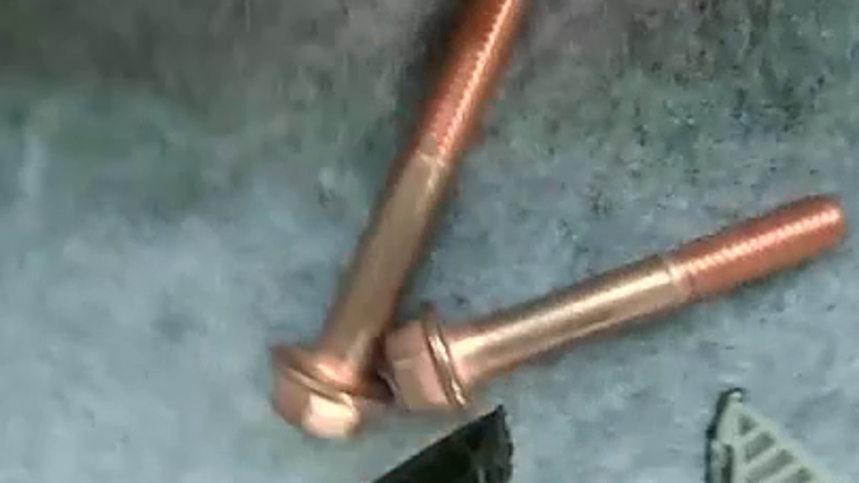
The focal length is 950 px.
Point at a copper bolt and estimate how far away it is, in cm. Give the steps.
Location: (329, 386)
Edge pixels: (301, 429), (510, 50)
Apparent size = sqrt((510 - 301)^2 + (429 - 50)^2) = 433 px
Real size ≈ 6.6 cm
Depth = focal length * real size / apparent size = 950 * 6.6 / 433 = 14.5 cm
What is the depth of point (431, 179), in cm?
14.5
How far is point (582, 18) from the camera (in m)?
0.15
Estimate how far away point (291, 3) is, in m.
0.14
